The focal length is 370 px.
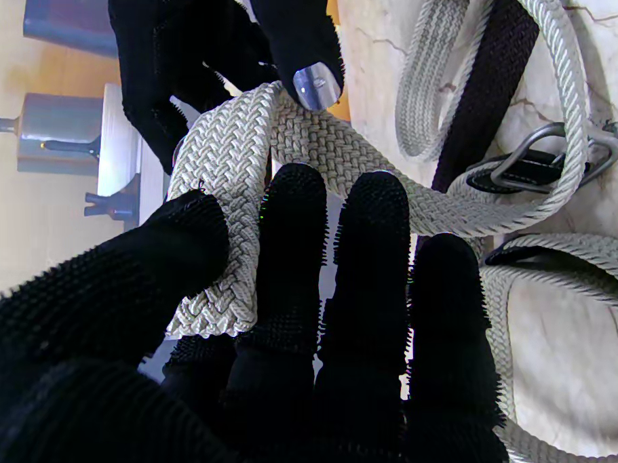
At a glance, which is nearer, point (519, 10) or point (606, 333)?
point (606, 333)

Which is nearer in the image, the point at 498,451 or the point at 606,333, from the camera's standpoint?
the point at 498,451

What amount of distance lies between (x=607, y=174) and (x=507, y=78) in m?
0.084

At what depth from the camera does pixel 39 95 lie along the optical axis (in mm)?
407

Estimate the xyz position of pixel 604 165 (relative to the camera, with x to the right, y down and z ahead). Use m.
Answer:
(0.138, -0.031, 0.195)

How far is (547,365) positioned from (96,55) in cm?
54.9

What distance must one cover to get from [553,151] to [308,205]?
16.6 centimetres

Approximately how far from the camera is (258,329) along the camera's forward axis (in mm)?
100

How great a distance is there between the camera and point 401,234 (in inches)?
4.19

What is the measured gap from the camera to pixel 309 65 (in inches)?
5.61

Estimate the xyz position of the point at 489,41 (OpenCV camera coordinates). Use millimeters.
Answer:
(101, -109, 231)

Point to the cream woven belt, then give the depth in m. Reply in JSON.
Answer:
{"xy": [241, 185], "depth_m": 0.117}

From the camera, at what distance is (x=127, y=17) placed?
0.460 ft

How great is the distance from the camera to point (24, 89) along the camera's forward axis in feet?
1.323

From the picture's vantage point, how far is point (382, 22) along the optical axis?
44.2 cm

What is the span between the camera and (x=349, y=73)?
55.0 cm

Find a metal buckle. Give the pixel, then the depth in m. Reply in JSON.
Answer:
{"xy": [553, 158], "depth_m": 0.204}

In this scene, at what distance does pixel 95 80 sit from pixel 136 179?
14.1 centimetres

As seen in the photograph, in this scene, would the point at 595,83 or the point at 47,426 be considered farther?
the point at 595,83
